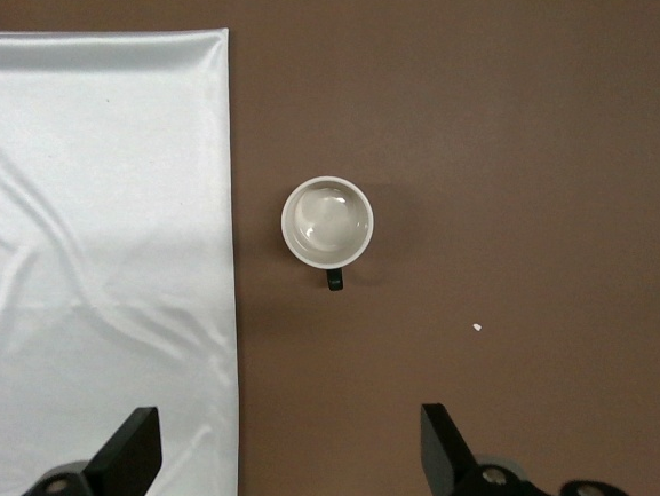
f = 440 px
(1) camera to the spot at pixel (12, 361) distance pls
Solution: 22.4 inches
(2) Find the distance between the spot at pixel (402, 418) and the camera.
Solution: 22.6 inches
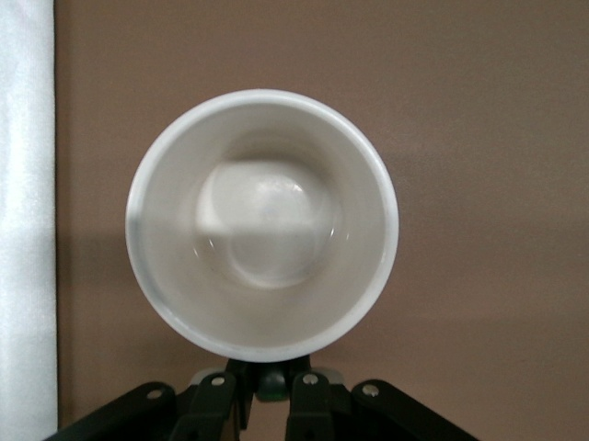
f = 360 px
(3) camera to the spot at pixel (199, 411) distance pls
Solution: 3.9 inches
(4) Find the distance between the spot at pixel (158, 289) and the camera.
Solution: 5.3 inches
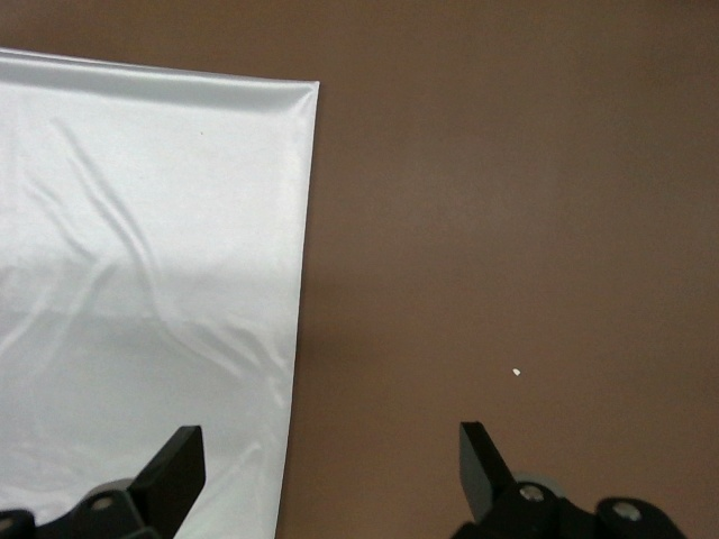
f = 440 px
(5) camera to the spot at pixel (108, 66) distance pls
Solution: 22.2 inches
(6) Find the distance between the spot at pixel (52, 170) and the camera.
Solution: 22.7 inches
